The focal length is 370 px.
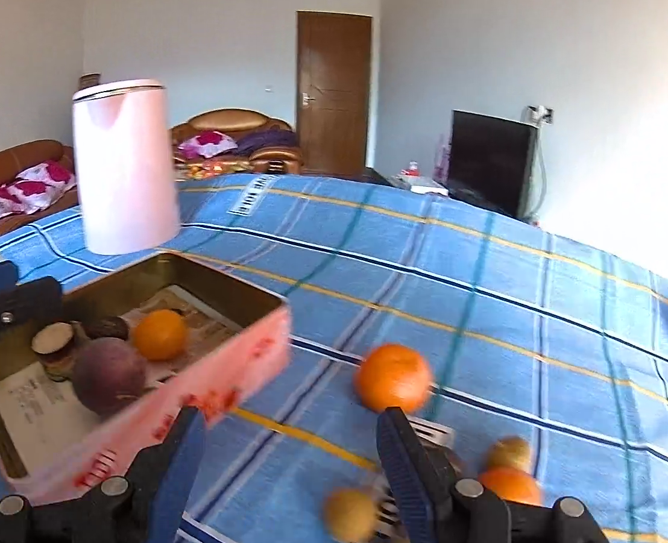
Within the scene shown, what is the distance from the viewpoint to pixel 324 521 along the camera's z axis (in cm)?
14.6

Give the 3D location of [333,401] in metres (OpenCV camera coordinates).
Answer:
(0.000, 0.080, 0.221)

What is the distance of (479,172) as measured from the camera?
1.782m

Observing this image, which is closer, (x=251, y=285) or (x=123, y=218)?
(x=251, y=285)

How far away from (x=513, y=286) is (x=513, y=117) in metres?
1.734

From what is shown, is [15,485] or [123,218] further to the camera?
[123,218]

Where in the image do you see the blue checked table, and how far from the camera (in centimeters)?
(556, 325), 31.8 centimeters

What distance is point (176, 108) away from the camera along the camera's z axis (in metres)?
3.696

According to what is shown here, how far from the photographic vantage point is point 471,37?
6.284 feet

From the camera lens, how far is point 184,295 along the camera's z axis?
308mm

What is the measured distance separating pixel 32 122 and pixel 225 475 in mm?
3961

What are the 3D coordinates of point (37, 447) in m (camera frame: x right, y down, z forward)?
(-0.177, 0.102, 0.150)

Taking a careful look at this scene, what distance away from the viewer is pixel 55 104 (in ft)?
9.196

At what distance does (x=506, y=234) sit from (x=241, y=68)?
417.9cm

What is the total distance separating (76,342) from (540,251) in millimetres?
460

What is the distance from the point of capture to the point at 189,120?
3591 mm

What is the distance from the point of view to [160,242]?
432 millimetres

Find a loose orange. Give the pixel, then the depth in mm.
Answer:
(393, 376), 207 mm

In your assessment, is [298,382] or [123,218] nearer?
[298,382]
